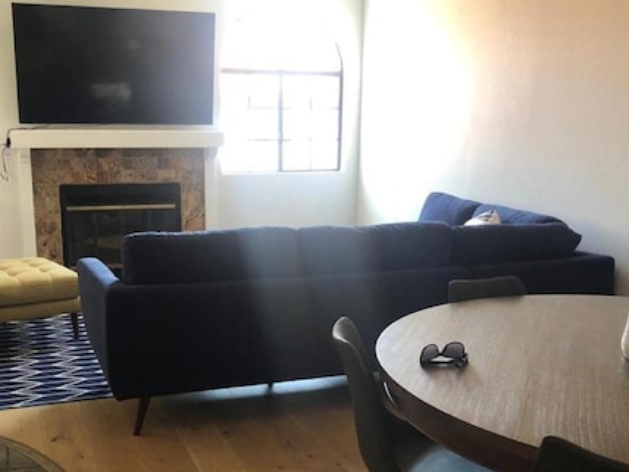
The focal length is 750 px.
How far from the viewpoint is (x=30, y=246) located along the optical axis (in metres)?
6.34

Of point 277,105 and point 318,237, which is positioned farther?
point 277,105

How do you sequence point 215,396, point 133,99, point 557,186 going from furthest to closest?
point 133,99
point 557,186
point 215,396

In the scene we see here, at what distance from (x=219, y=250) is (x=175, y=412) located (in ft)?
2.81

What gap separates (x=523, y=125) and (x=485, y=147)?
45cm

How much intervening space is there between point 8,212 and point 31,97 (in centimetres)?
99

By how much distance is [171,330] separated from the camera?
3.11m

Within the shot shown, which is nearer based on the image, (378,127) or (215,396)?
(215,396)

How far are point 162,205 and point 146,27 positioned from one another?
1.55 m

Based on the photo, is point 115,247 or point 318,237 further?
point 115,247

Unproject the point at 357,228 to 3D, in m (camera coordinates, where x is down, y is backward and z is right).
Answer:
(-0.03, -3.45, 0.20)

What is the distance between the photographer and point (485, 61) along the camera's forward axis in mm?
5332

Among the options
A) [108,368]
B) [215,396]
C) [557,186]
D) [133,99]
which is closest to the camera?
[108,368]

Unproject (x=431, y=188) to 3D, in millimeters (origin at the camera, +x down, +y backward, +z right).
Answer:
(-376, -6162, 941)

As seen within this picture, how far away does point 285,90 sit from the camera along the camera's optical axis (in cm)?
733

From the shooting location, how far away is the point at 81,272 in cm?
363

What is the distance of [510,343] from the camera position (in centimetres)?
193

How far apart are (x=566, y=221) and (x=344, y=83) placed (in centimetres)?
334

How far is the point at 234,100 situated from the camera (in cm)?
717

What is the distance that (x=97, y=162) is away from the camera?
6530 mm

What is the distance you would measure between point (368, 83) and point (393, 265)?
161 inches

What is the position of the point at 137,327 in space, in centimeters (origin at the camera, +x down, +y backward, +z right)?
(38, -306, -73)

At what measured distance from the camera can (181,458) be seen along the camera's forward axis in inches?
117
